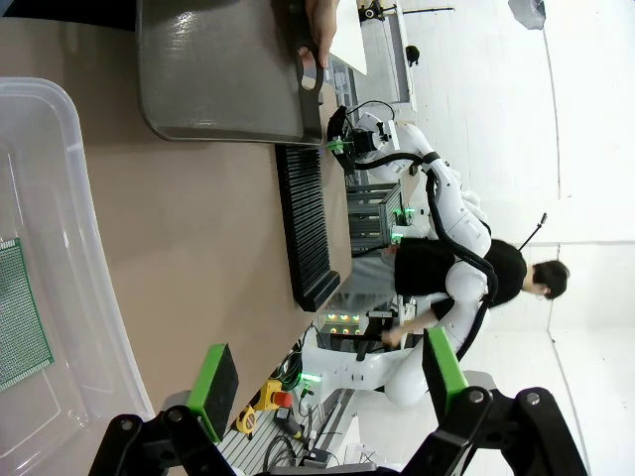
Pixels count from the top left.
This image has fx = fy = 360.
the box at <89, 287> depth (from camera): 0.238 m
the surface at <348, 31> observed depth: 1.225 m
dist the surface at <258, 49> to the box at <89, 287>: 0.414 m
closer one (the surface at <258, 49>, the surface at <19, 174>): The surface at <19, 174>
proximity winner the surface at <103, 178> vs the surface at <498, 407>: The surface at <498, 407>
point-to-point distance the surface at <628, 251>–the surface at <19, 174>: 5.468 m
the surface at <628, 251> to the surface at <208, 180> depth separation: 2.989 m
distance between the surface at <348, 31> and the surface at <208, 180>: 1.063 m
